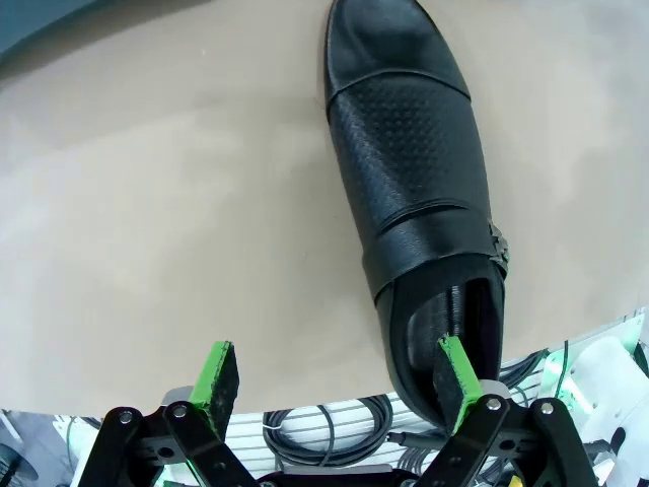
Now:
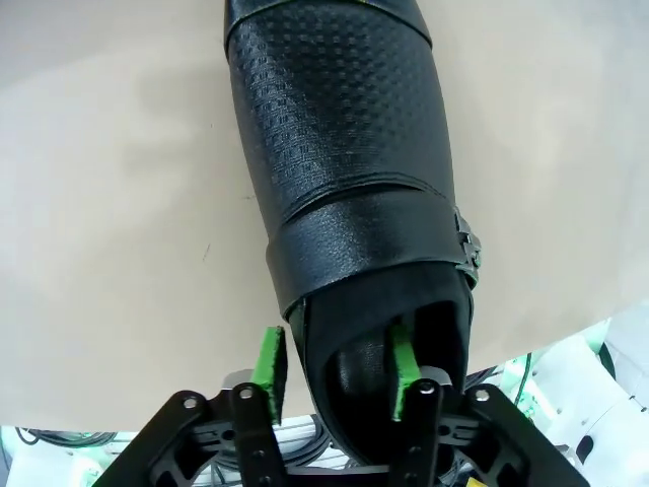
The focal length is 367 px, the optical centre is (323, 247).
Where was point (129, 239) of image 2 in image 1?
[244, 250]
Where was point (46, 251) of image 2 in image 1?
[169, 259]
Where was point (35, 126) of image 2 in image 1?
[163, 160]
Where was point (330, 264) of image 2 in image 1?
[410, 256]
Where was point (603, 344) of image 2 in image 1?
[638, 344]
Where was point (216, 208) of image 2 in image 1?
[315, 226]
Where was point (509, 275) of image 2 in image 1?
[539, 275]
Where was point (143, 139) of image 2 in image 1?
[258, 173]
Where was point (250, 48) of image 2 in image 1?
[348, 113]
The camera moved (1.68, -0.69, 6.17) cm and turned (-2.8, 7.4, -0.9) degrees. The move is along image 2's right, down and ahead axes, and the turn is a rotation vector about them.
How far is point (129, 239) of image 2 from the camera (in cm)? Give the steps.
Match in image 1: (244, 250)
Lens distortion: too large to triangulate
Estimated depth ≈ 17.1 cm
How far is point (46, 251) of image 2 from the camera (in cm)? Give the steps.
Match in image 1: (169, 259)
Lens distortion: too large to triangulate
Estimated depth ≈ 16.4 cm
